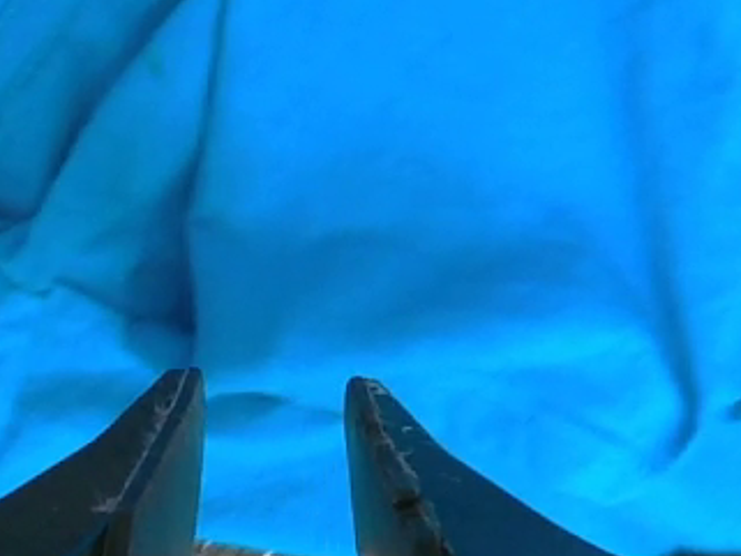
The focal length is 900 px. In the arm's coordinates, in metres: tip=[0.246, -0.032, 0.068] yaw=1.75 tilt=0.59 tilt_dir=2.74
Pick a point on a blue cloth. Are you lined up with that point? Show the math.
Blue cloth: pixel (545, 79)
Where the gripper would land: (197, 294)
Offset right in the image: about 0.083 m
Offset up in the image: about 0.042 m
Image right, in the arm's axes = (cos(yaw), sin(yaw)) = (cos(1.75), sin(1.75)) = (-0.178, 0.984)
Image up, in the arm's axes = (-sin(yaw), cos(yaw)) = (-0.984, -0.178)
Move = offset right * image right + offset up * image up = 0.083 * (-0.178, 0.984) + 0.042 * (-0.984, -0.178) = (-0.056, 0.074) m
Goal = tip + move = (0.246, -0.032) + (-0.056, 0.074) = (0.190, 0.042) m
Distance to move = sqrt((-0.056)^2 + 0.074^2) = 0.093 m
Lined up (within 0.02 m)? 0.093 >= 0.02, so no
